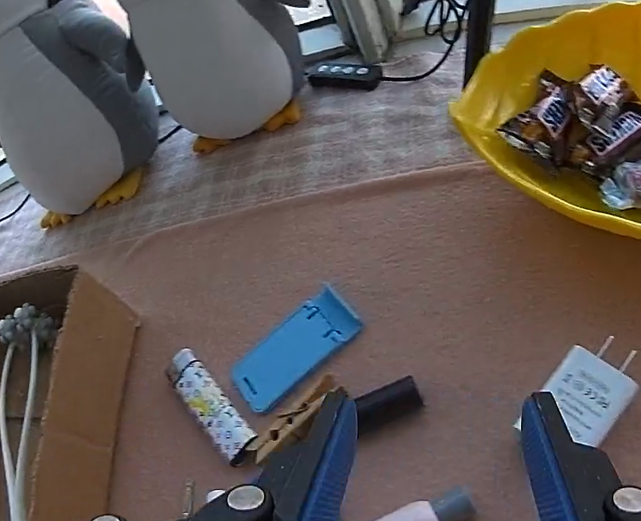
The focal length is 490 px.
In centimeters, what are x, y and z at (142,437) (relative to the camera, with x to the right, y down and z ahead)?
(-11.7, 10.7, 28.2)

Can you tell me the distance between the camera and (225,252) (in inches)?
13.33

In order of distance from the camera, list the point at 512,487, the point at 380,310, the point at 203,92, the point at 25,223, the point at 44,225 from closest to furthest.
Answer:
1. the point at 512,487
2. the point at 380,310
3. the point at 203,92
4. the point at 44,225
5. the point at 25,223

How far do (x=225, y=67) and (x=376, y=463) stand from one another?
0.961ft

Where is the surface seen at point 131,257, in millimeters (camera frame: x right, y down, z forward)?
(-156, -4, 383)

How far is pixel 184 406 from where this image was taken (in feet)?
0.925

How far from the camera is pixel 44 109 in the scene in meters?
0.376

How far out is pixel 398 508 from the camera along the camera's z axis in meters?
0.202

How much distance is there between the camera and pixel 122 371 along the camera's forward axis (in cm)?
30.6

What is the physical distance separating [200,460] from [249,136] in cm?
26.6

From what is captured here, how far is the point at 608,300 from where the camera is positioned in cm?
21.3

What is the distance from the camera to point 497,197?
0.275 meters

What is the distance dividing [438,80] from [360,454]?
28.1 centimetres

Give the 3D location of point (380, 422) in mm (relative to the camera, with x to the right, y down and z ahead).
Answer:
(26, 76, 222)

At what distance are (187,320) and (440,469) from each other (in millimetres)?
190

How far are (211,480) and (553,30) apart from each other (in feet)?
1.134

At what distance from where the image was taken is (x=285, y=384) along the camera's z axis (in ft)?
0.845

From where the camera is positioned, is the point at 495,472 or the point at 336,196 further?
the point at 336,196

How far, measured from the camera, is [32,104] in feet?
1.215

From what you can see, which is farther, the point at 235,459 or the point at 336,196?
the point at 336,196

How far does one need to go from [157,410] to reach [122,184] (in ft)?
0.797

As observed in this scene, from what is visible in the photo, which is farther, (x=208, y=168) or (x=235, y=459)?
(x=208, y=168)

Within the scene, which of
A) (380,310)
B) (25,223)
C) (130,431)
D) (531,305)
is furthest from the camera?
(25,223)
